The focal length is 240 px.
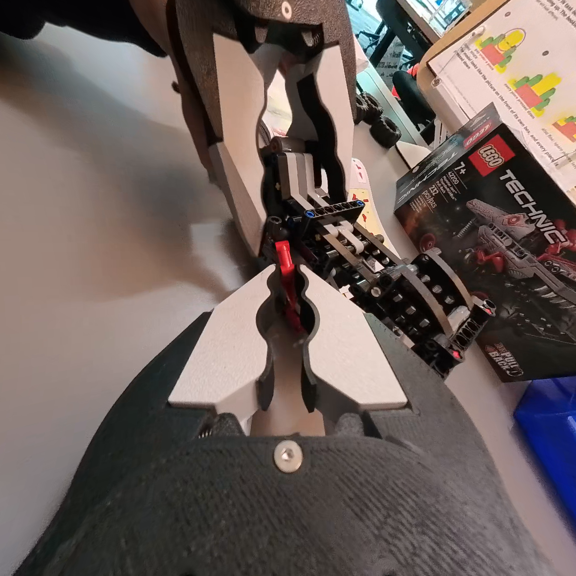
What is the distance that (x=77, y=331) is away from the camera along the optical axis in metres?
0.129

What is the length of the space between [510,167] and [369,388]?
318 mm

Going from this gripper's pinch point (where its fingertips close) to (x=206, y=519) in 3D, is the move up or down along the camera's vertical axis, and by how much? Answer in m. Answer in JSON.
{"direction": "down", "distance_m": 0.054}

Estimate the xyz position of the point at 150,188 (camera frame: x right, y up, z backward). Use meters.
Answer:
(-0.105, 0.076, -0.185)

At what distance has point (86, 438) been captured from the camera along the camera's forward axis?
114mm

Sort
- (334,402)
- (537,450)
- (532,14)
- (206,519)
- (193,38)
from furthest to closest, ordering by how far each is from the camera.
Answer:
(532,14) > (537,450) > (193,38) > (334,402) > (206,519)

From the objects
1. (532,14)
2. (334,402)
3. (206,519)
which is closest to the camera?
(206,519)

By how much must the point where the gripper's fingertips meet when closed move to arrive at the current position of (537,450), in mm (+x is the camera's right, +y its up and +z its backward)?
(275, -193, -113)

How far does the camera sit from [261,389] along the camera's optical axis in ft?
0.236

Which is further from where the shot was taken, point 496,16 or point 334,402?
point 496,16

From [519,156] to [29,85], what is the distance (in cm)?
42.6

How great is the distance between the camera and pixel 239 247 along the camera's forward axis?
0.201 m

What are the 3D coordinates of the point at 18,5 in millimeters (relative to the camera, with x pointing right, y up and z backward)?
(-162, 170, -146)

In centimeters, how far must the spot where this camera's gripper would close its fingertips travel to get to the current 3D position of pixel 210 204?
10.2

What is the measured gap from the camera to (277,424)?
0.157 meters

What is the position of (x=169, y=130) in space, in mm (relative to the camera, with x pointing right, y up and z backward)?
(-107, 142, -218)

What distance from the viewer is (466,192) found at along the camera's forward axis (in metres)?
0.284

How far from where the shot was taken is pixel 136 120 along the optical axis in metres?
0.206

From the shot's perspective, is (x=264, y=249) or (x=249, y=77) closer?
(x=249, y=77)

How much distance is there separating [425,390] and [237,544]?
56mm

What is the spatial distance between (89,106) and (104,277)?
151 millimetres

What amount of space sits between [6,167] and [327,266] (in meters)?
0.202

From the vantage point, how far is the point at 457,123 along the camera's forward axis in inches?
14.07

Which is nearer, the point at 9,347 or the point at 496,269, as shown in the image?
the point at 9,347

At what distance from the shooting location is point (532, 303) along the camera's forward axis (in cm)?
26.2

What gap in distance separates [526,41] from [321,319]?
533mm

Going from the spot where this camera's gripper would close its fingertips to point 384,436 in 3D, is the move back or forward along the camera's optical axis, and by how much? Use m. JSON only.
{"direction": "back", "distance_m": 0.096}
